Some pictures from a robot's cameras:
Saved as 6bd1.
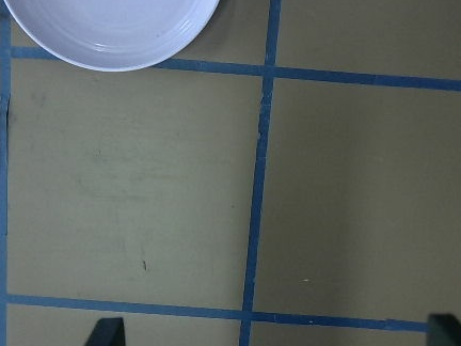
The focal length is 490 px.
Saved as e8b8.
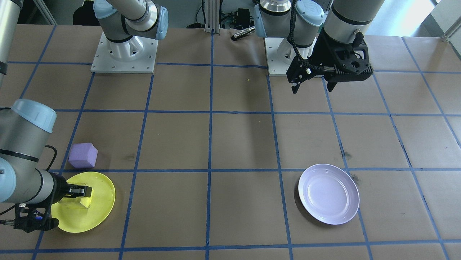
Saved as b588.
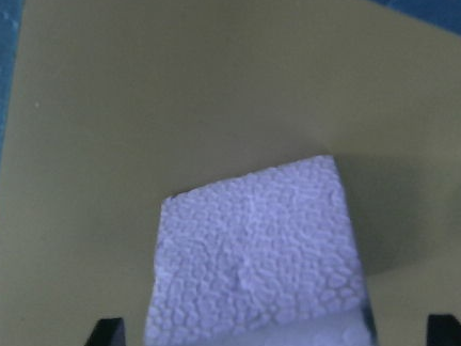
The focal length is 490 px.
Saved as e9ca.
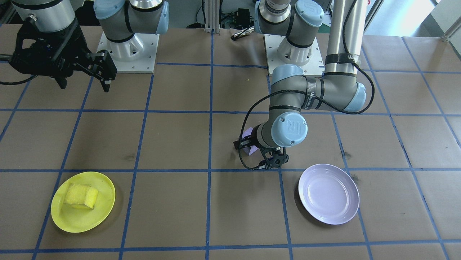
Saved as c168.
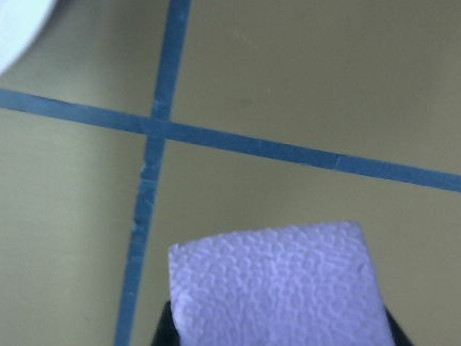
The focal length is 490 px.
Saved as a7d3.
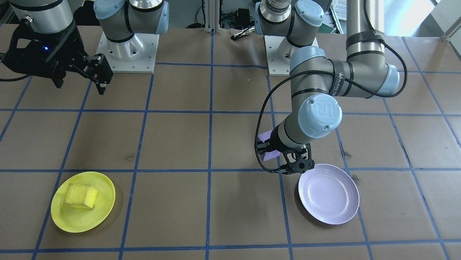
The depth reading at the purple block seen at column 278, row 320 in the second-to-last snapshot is 4.9 in.
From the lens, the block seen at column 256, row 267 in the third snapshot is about 5.2 in away.
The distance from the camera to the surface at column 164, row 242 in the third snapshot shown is 5.9 in.
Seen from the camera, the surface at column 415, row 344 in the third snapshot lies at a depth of 8.5 in.
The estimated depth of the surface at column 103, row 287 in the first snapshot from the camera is 19.2 in.
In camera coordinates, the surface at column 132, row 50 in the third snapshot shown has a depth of 5.4 in.
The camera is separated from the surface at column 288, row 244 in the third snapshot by 5.2 in.
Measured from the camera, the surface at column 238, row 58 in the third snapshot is 5.5 in away.
